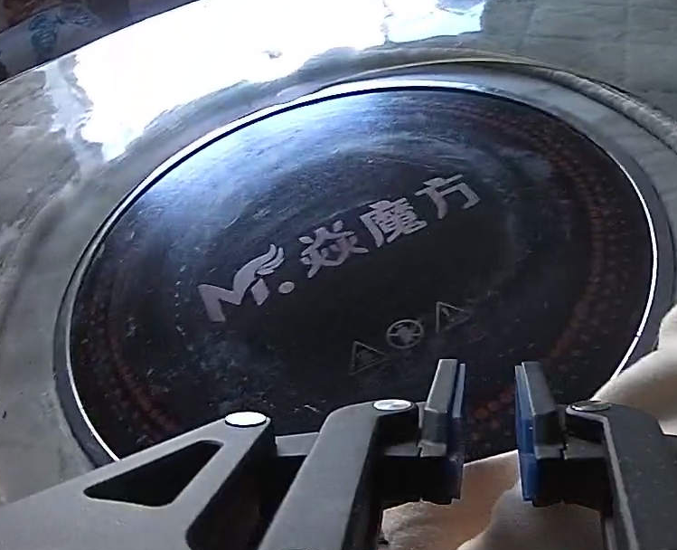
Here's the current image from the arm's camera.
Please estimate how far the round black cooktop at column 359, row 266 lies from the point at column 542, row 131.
My estimate is 0.106 meters.

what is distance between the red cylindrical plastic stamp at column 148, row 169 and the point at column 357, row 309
No red cylindrical plastic stamp in view, so I can't say.

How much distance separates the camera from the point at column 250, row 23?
Depth: 0.443 meters.

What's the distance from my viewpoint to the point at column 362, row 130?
Maybe 0.311 meters.

